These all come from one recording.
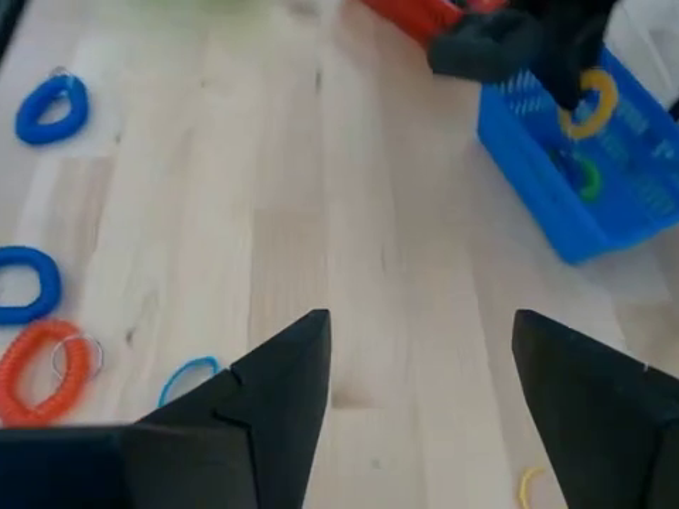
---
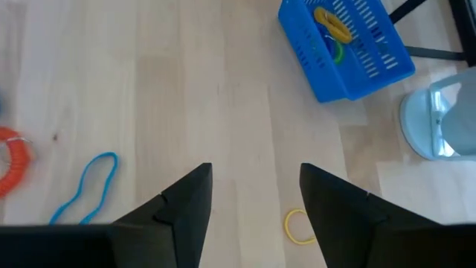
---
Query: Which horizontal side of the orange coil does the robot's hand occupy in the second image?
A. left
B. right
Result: B
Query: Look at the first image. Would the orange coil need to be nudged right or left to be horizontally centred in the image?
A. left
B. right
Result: B
